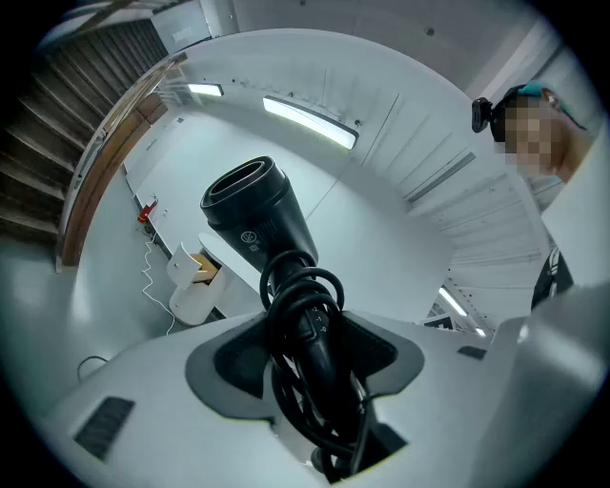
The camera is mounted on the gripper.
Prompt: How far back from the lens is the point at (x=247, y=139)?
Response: 1.8 meters

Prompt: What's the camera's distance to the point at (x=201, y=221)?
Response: 1.6 meters

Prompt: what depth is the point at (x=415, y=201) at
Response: 1.6 meters

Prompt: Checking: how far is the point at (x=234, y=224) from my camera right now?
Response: 0.1 meters

